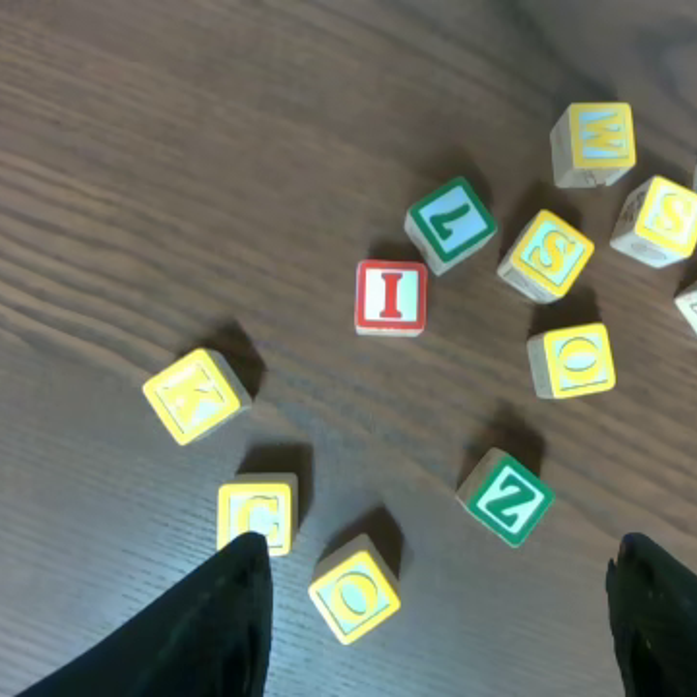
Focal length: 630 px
If the photo were rotated a quarter turn clockwise, would the block seen at (550, 252) end up nearer the top or bottom?
bottom

Sweeping your eyes across this photo in one direction, from which side, right or left, should you start so that the block seen at (550, 252) is seen before the yellow wooden cube seen at (351, 589)?
right

If you slide a sheet of paper up over the printed photo from its bottom edge, which of the block seen at (550, 252) or the yellow wooden cube seen at (351, 589) gets hidden first?
the yellow wooden cube

